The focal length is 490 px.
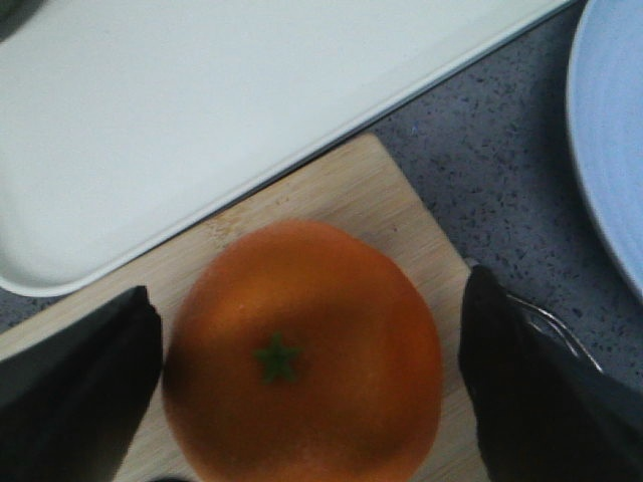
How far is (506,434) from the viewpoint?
0.299ft

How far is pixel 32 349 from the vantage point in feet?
0.252

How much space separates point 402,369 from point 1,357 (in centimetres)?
14.0

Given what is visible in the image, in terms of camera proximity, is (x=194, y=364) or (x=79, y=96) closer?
(x=194, y=364)

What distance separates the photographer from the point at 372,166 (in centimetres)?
18.2

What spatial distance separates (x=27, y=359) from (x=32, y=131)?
6.70 inches

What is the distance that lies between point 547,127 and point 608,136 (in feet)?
0.075

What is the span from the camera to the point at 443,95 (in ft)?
0.681

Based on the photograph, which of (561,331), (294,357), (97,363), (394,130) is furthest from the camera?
(394,130)

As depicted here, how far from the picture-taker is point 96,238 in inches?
7.65

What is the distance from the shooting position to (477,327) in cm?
10.4

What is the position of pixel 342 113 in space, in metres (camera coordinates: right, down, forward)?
(0.008, -0.042, 0.197)

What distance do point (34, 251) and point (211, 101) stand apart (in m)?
0.092

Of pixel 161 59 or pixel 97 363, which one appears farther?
pixel 161 59

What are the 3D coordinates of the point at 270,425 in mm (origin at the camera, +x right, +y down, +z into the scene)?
(-11, 43, 104)

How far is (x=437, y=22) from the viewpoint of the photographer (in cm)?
21.4

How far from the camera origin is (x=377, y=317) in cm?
11.1

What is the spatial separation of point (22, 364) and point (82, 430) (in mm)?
15

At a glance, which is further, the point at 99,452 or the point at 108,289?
the point at 108,289

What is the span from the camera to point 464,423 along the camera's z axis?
15.4 centimetres

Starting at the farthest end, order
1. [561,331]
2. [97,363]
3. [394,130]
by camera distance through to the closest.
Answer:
1. [394,130]
2. [561,331]
3. [97,363]

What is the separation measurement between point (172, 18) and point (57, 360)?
0.625ft

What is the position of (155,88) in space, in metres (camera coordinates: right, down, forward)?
(-0.072, -0.056, 0.215)
